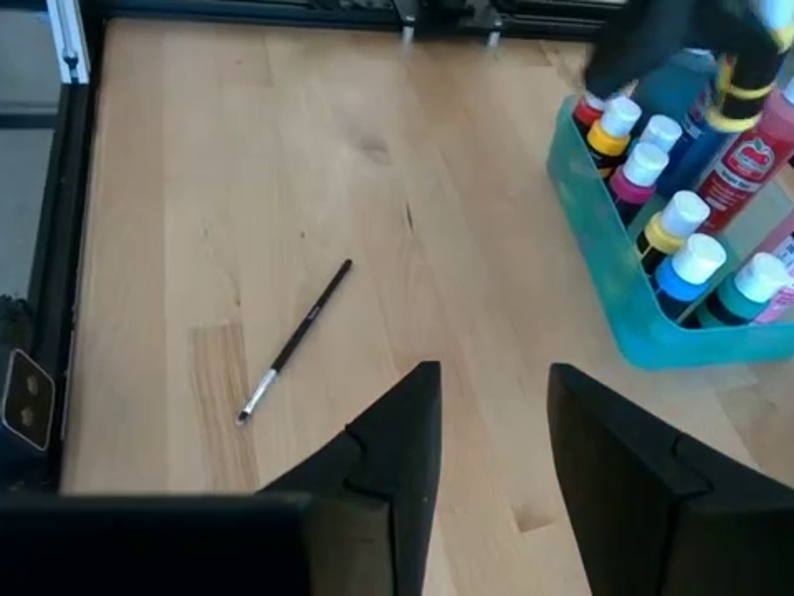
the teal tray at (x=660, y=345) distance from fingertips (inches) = 12
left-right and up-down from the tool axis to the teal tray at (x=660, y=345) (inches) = right by 5 and down by 4
